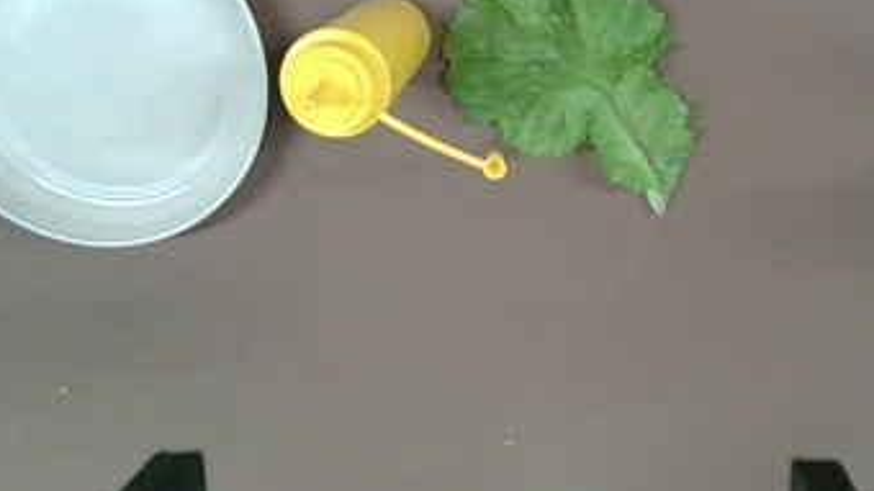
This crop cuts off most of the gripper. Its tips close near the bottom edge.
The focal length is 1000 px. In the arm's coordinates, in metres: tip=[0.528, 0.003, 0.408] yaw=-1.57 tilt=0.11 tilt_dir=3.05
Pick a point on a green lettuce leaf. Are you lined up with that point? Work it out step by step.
Green lettuce leaf: at (551, 44)
Going straight down, the gripper lands at: (551, 69)
Error right in the image ~ 0.000 m
Error up in the image ~ 0.014 m
Image right, in the arm's axes = (cos(yaw), sin(yaw)) = (cos(-1.57), sin(-1.57)) = (0.001, -1.000)
Image up, in the arm's axes = (-sin(yaw), cos(yaw)) = (1.000, 0.001)
Move = error right * image right + error up * image up = 0.000 * (0.001, -1.000) + 0.014 * (1.000, 0.001) = (0.014, 0.000) m
Target = tip + move = (0.528, 0.003) + (0.014, 0.000) = (0.542, 0.003) m
Length of the move = sqrt(0.014**2 + 0.000**2) = 0.014 m
Lined up (within 0.02 m)? 0.014 < 0.02, so yes
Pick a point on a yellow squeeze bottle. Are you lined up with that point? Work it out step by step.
Yellow squeeze bottle: at (350, 65)
Going straight down, the gripper lands at: (551, 69)
Error right in the image ~ -0.080 m
Error up in the image ~ 0.026 m
Image right, in the arm's axes = (cos(yaw), sin(yaw)) = (cos(-1.57), sin(-1.57)) = (0.001, -1.000)
Image up, in the arm's axes = (-sin(yaw), cos(yaw)) = (1.000, 0.001)
Move = error right * image right + error up * image up = -0.080 * (0.001, -1.000) + 0.026 * (1.000, 0.001) = (0.026, 0.080) m
Target = tip + move = (0.528, 0.003) + (0.026, 0.080) = (0.554, 0.083) m
Length of the move = sqrt(0.026**2 + 0.080**2) = 0.084 m
Lined up (within 0.02 m)? 0.084 >= 0.02, so no
